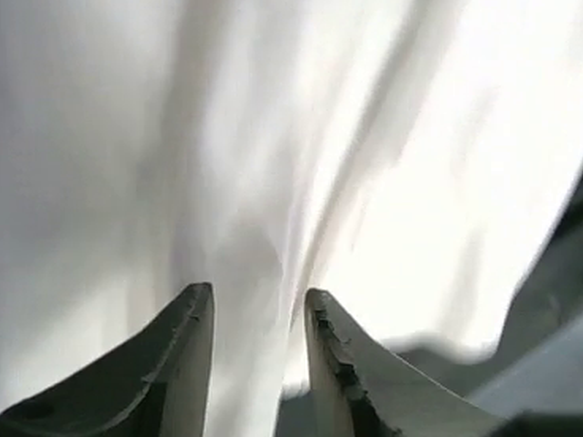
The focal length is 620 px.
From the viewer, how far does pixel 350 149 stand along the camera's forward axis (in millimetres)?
187

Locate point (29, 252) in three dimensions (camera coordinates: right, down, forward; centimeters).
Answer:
(-6.0, 0.8, 13.9)

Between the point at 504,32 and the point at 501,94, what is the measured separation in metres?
0.026

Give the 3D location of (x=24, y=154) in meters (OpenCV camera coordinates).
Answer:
(-0.055, -0.013, 0.125)

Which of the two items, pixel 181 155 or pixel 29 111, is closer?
pixel 29 111

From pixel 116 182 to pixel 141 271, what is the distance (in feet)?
0.102

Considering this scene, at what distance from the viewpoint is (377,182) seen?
203mm

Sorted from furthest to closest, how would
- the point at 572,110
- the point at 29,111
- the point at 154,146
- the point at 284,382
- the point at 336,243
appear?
the point at 572,110, the point at 284,382, the point at 336,243, the point at 154,146, the point at 29,111

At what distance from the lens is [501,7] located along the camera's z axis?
193 mm

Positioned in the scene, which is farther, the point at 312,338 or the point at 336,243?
the point at 336,243

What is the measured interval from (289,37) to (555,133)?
0.510 ft

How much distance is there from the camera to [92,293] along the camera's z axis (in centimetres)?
15.8

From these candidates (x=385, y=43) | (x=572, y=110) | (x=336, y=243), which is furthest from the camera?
(x=572, y=110)

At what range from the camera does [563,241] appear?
0.339m

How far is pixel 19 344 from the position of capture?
15.2cm

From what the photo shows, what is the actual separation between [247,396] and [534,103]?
15.3 cm

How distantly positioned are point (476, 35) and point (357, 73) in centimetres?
4.7

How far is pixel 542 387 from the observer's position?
0.500 meters

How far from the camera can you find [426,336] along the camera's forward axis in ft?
0.958

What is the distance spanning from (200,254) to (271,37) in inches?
2.48

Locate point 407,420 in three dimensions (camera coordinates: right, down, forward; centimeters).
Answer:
(1.3, 2.2, 6.9)

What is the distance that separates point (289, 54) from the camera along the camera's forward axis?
15.5 cm

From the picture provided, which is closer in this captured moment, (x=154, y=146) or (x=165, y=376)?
(x=165, y=376)
